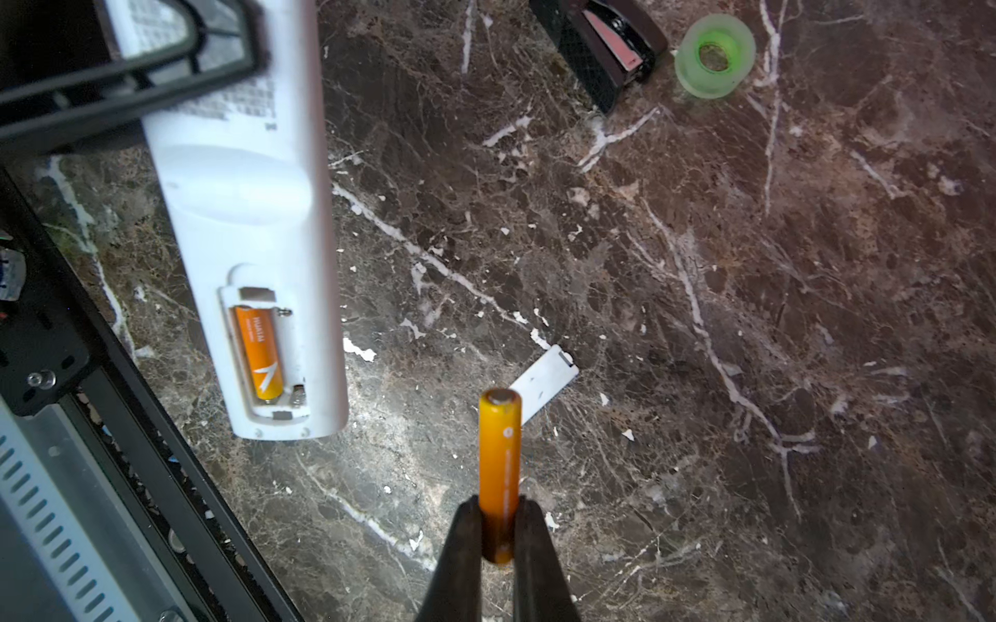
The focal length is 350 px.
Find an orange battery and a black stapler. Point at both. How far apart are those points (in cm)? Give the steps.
Orange battery: at (499, 400), depth ≈ 8.1 cm
Black stapler: at (610, 42), depth ≈ 23.9 cm
Gap across the image ≈ 21.2 cm
Depth gap = 23.9 − 8.1 = 15.8 cm
Total distance = √(gap across the image² + depth gap²) = √(21.2² + 15.8²) = 26.4 cm
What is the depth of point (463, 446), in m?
0.25
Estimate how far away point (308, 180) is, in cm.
11.4
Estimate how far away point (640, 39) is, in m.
0.23
